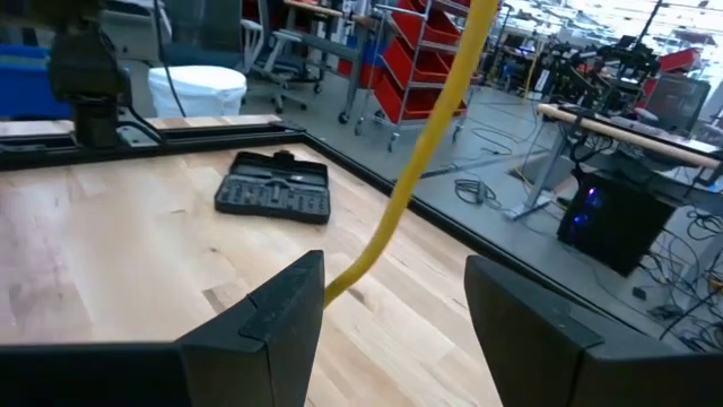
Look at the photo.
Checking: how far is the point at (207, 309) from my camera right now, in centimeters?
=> Roughly 34.3 cm
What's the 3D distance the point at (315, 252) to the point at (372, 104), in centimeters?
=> Roughly 364.2 cm
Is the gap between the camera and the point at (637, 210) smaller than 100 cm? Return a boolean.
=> False
